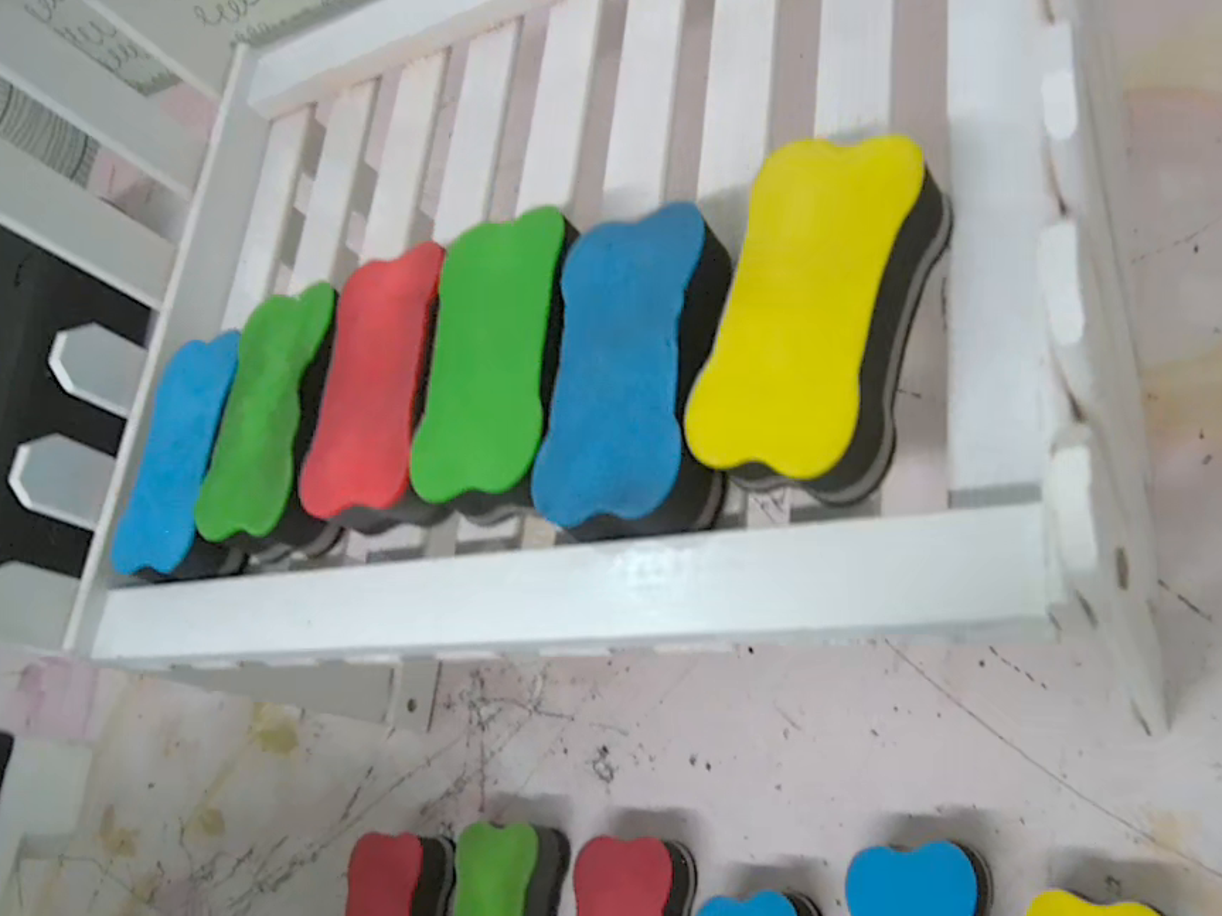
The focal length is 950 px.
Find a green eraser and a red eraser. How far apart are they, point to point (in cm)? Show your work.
Green eraser: pixel (509, 858), depth ≈ 34.1 cm
Red eraser: pixel (367, 422), depth ≈ 24.0 cm
Offset across the image ≈ 13.6 cm
Depth offset = 34.1 − 24.0 = 10.1 cm
Total distance = √(offset across the image² + depth offset²) = √(13.6² + 10.1²) = 16.9 cm
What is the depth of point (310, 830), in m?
0.418
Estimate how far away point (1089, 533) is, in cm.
13.5
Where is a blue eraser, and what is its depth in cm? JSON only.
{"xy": [914, 894], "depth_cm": 27.5}
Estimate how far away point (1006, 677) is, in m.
0.300
